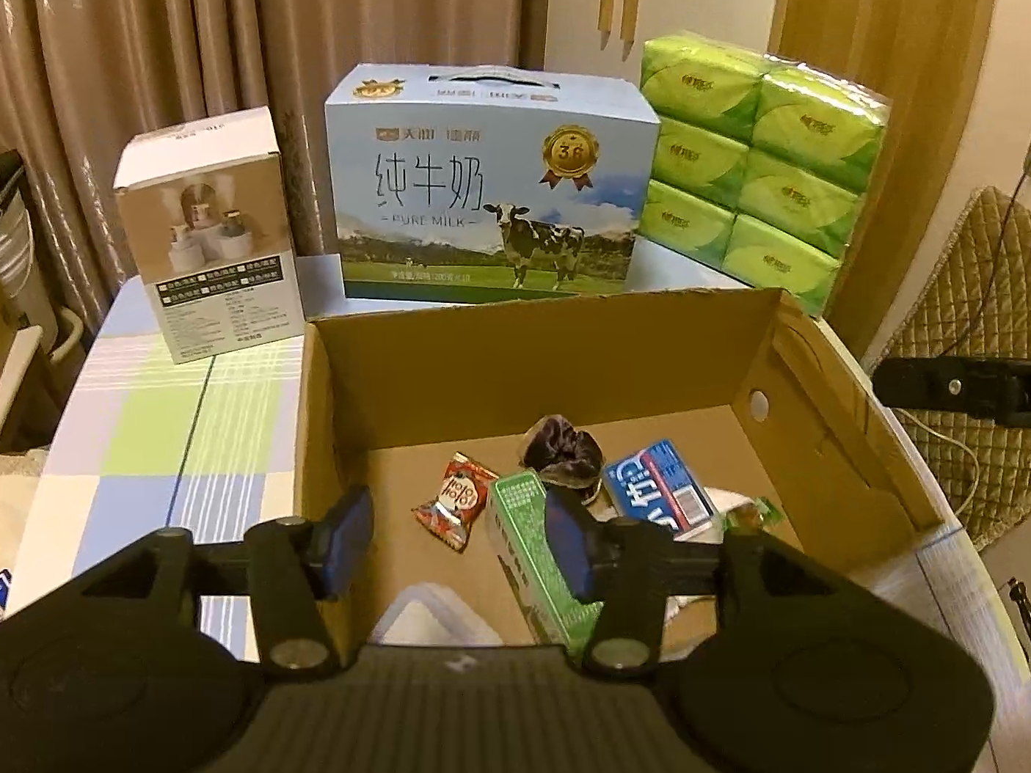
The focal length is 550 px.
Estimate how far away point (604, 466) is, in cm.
36.5
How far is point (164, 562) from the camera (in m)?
0.08
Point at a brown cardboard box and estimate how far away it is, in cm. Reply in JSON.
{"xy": [469, 376], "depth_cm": 35.6}
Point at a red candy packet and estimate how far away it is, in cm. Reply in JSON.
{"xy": [453, 512], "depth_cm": 35.1}
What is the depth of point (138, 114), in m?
1.09
